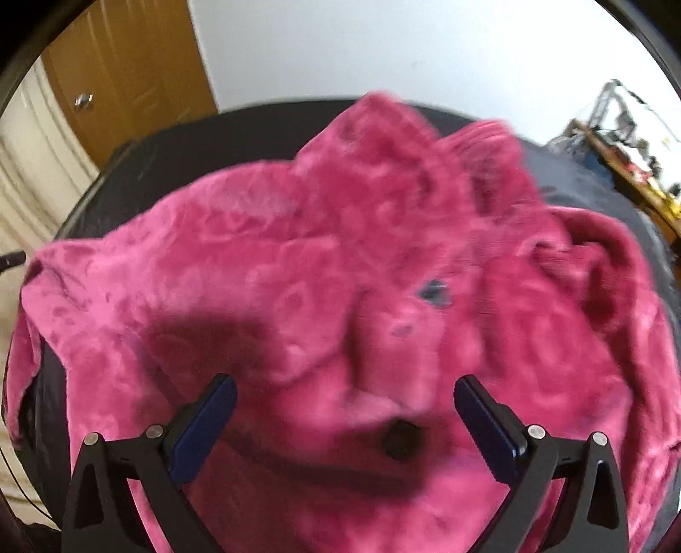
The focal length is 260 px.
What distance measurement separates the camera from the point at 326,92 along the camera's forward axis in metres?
1.060

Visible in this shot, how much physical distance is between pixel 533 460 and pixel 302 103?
0.380m

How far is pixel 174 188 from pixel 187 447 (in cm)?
27.0

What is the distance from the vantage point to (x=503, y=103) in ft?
2.768

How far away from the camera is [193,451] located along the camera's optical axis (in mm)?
62

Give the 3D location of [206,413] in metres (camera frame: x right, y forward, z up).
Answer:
(-0.050, 0.076, -0.042)

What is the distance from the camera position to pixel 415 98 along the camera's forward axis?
3.257ft

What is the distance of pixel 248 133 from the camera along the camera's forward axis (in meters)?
0.246

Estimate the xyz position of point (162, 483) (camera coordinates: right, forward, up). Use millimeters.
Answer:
(-45, 39, -46)

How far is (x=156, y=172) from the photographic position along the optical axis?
0.776ft

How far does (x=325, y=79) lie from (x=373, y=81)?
24.5cm

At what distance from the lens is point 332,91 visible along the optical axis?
1052mm

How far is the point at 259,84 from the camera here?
3.417 feet

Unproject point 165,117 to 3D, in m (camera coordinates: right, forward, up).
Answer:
(-0.890, 0.830, 0.868)

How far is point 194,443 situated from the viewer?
0.211 ft
